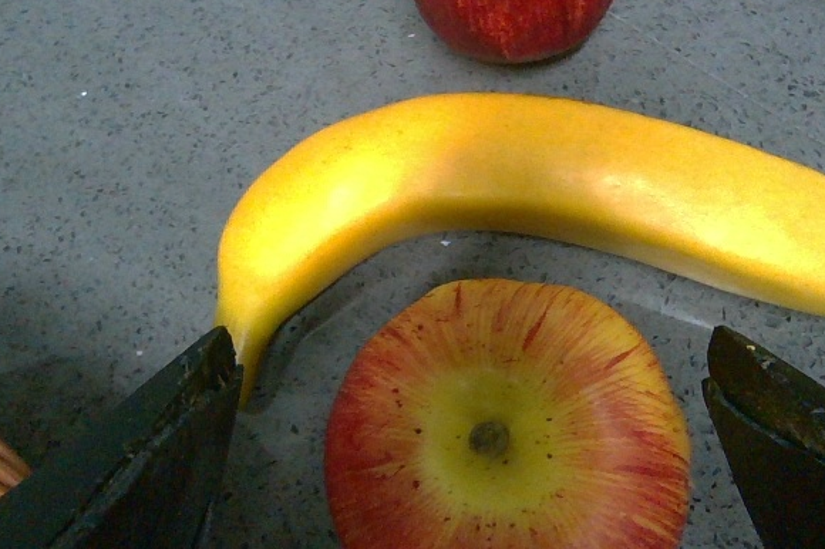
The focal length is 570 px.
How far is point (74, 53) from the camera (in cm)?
23.7
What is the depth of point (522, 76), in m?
0.198
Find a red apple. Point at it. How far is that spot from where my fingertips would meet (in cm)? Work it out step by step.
Where the fingertips would meet: pixel (459, 335), depth ≈ 10.2 cm
Red apple: pixel (507, 435), depth ≈ 9.6 cm
Ahead = object depth - fingertip depth = 9.6 - 10.2 = -0.6 cm
Right of the fingertips ≈ 0.8 cm
Down from the fingertips ≈ 1.6 cm
Distance = √(ahead² + right² + down²) = √((-0.6)² + 0.8² + 1.6²) = 1.9 cm
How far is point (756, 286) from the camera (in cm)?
14.1
